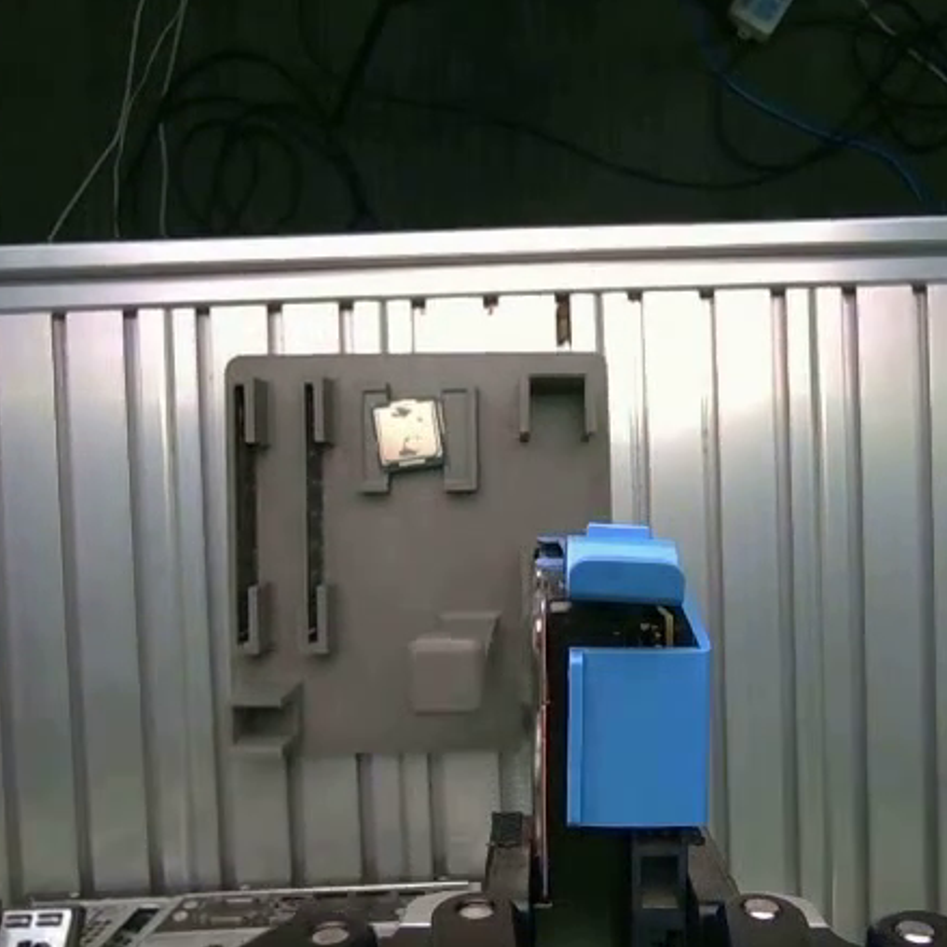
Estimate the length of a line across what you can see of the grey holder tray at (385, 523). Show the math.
Real size ≈ 21.7 cm
Opposite edges: (418, 354), (418, 749)
Size in pixels = 749 - 354 = 395 px
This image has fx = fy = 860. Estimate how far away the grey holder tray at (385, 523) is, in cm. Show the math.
Distance from the camera = focal length * real size / size in pixels = 860 * 21.7 / 395 = 47.2 cm
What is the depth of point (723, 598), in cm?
47.7
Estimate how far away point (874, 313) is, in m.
0.474
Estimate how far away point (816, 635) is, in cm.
47.8
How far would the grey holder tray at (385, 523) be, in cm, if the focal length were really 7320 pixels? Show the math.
Distance from the camera = focal length * real size / size in pixels = 7320 * 21.7 / 395 = 402.1 cm
